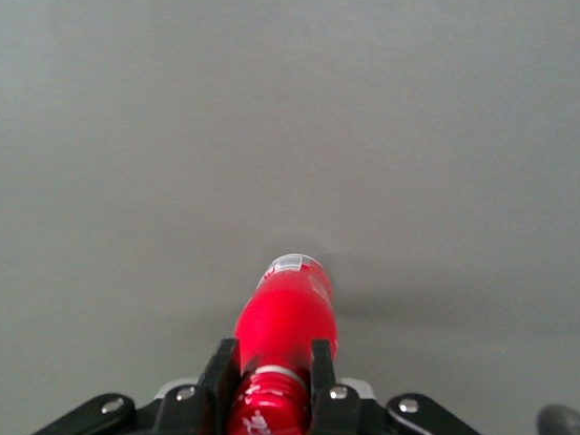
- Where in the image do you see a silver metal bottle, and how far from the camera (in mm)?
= no silver metal bottle in this image
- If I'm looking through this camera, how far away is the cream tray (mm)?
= cream tray not found
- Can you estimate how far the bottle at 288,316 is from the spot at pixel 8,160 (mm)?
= 307
